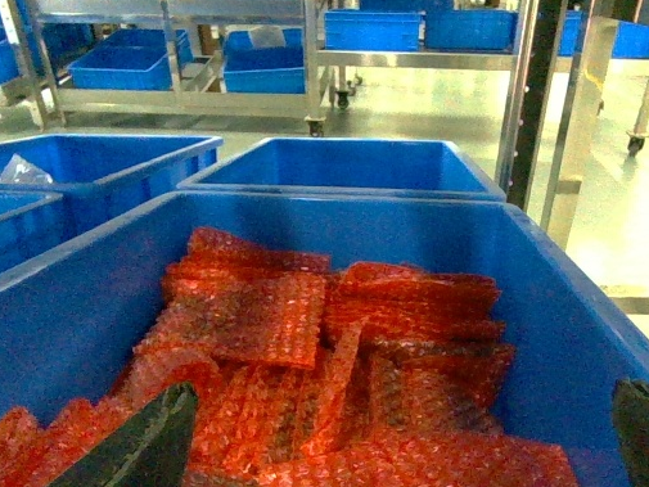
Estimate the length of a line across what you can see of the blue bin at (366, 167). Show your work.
True size ≈ 34.0 cm
Opposite edges: (221, 162), (481, 171)
Apparent size = sqrt((481 - 221)^2 + (171 - 162)^2) = 260 px
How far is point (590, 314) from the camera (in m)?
0.270
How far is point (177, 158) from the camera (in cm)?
77.2
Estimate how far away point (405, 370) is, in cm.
40.0
